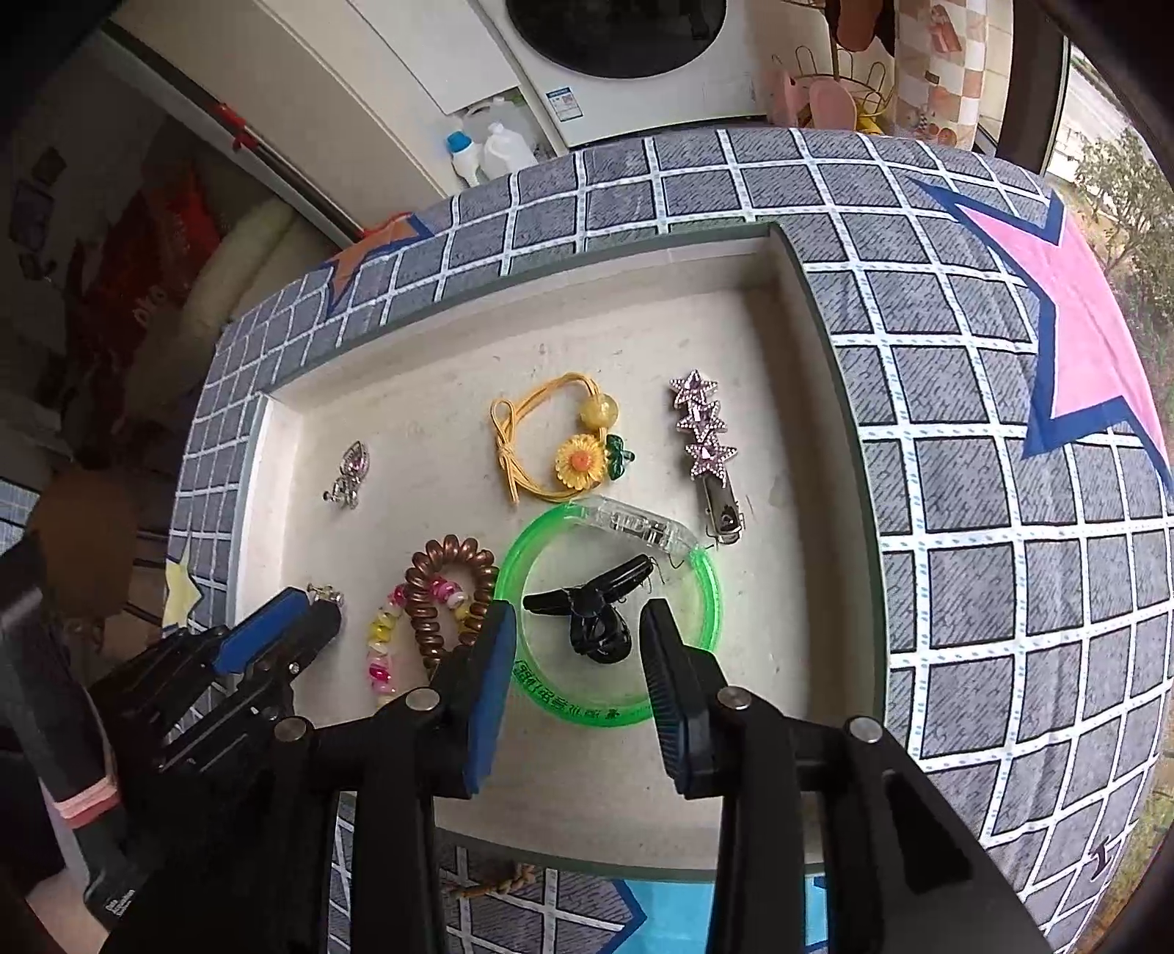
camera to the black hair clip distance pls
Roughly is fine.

roughly 14 centimeters

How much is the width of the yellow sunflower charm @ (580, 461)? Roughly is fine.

roughly 2 centimeters

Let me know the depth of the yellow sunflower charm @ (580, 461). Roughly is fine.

roughly 15 centimeters

